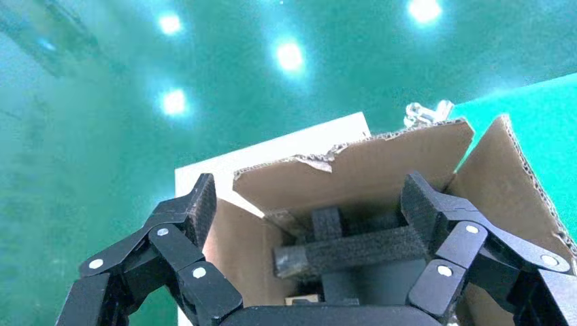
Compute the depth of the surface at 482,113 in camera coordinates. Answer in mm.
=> approximately 440 millimetres
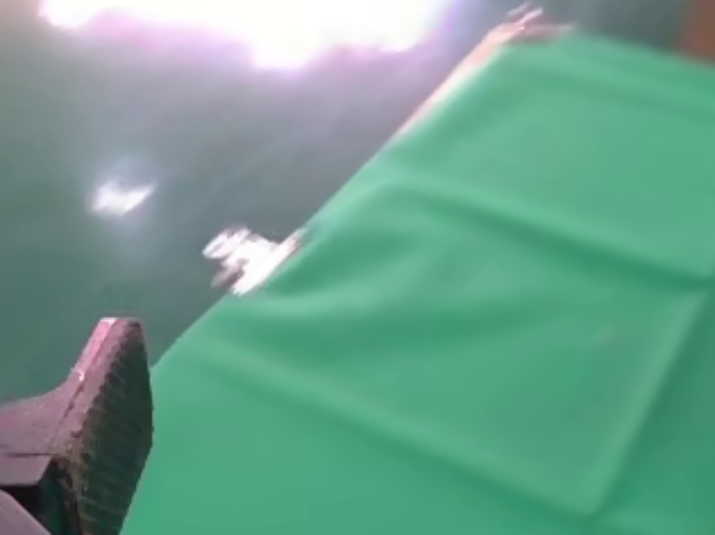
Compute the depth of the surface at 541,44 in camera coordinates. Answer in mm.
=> approximately 1048 millimetres
